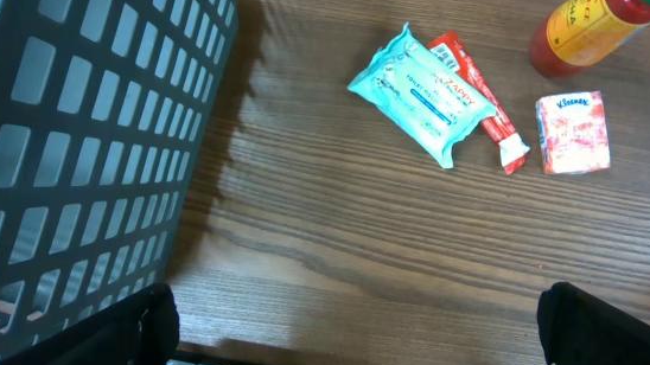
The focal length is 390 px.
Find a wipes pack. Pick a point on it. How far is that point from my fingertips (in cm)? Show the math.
Where the fingertips would meet: at (360, 304), depth ≈ 9.5 cm
Wipes pack: at (406, 83), depth ≈ 35.9 cm
Ahead = object depth - fingertip depth = 35.9 - 9.5 = 26.4 cm
Right of the fingertips ≈ 4.0 cm
Down from the fingertips ≈ -11.2 cm
Straight-line distance = sqrt(ahead^2 + right^2 + down^2) = sqrt(26.4^2 + 4.0^2 + (-11.2)^2) = 29.0 cm
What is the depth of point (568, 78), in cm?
38.6
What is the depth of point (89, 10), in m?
0.17
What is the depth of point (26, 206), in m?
0.17
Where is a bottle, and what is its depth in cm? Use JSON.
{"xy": [598, 19], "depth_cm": 28.0}
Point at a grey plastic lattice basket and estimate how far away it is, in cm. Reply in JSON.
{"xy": [110, 25], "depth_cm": 19.1}
